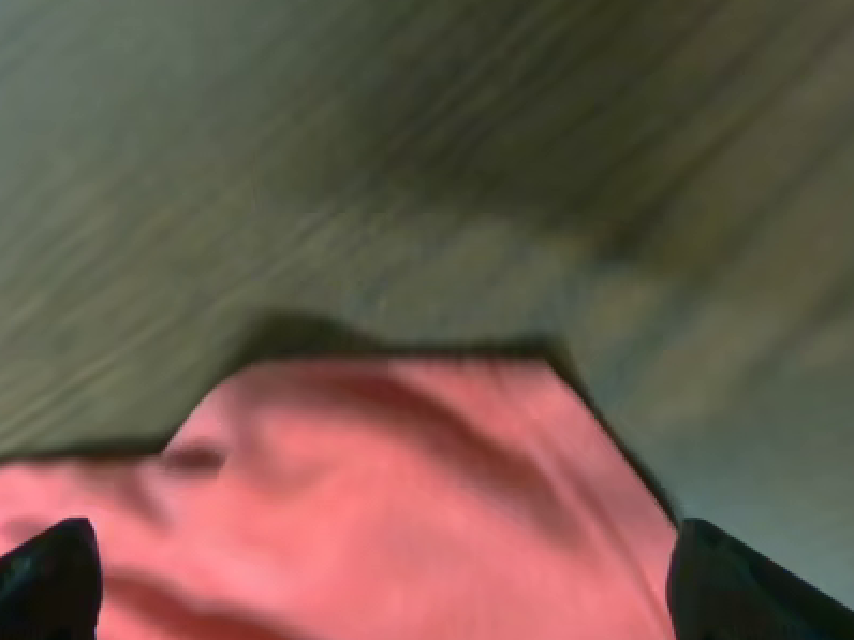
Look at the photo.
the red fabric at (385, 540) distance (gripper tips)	9.8cm
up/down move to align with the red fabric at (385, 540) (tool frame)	down 6.2cm
